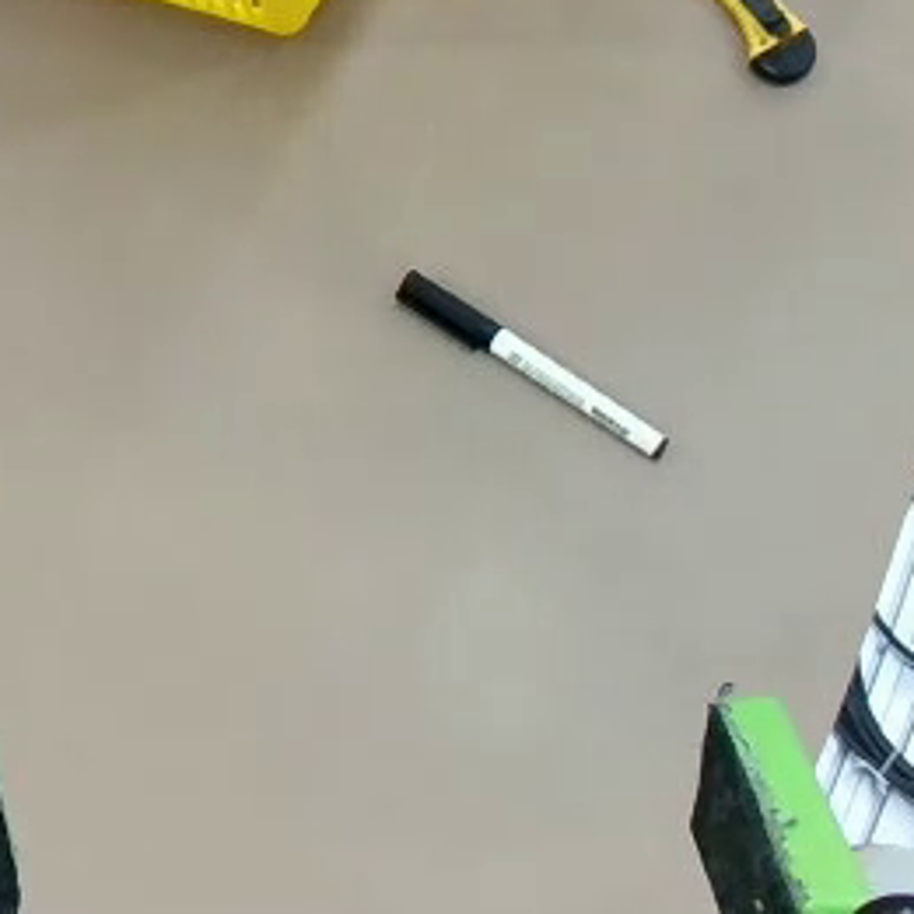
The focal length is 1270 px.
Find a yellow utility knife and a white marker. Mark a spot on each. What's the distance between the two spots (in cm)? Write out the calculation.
Yellow utility knife: at (782, 50), depth ≈ 57.8 cm
White marker: at (425, 295), depth ≈ 55.7 cm
Gap in the image plane ≈ 21.8 cm
Depth gap = 57.8 − 55.7 = 2.1 cm
Straight-line distance = √(gap in the image plane² + depth gap²) = √(21.8² + 2.1²) = 21.9 cm
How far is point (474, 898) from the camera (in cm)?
46.5
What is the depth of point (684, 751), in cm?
47.5
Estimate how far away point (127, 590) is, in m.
0.537
